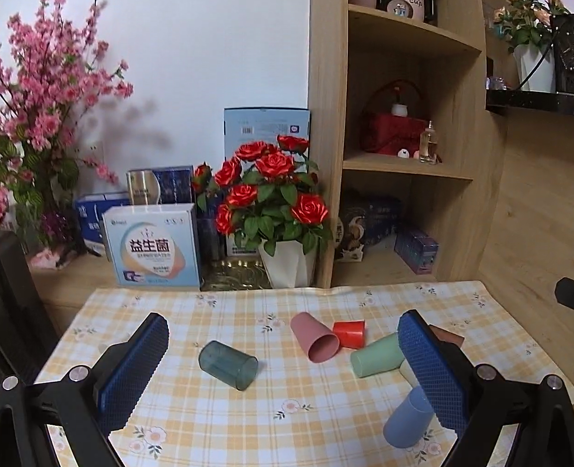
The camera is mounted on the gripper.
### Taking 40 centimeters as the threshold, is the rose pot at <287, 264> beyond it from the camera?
yes

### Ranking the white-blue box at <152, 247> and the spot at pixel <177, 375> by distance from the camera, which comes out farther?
Looking at the white-blue box at <152, 247> and the spot at pixel <177, 375>, the one further back is the white-blue box at <152, 247>.

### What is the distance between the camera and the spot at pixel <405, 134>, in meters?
The spot at pixel <405, 134> has a depth from the camera of 0.807 meters.

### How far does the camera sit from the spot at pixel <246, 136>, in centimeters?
The spot at pixel <246, 136> appears at a camera distance of 86.5 centimeters.

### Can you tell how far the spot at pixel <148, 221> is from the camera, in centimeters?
The spot at pixel <148, 221> appears at a camera distance of 72.7 centimeters.

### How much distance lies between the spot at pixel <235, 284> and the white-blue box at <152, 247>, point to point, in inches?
The Euclidean distance from the spot at pixel <235, 284> to the white-blue box at <152, 247> measures 10.7 inches.

